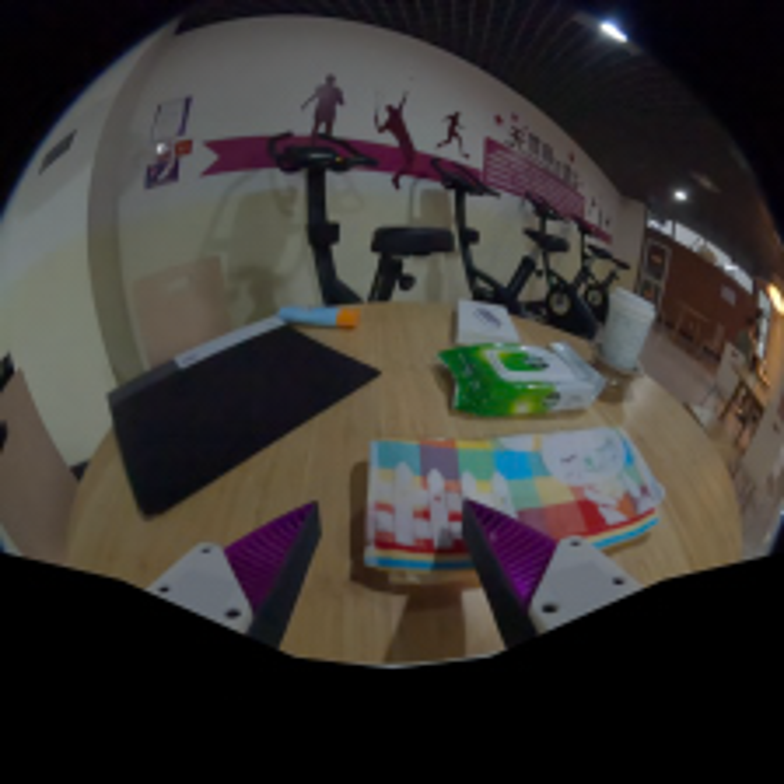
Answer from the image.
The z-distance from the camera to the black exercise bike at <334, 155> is 105.2 cm.
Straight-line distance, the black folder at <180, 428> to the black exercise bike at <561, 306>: 328.8 cm.
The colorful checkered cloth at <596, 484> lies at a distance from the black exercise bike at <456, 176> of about 213.5 cm.
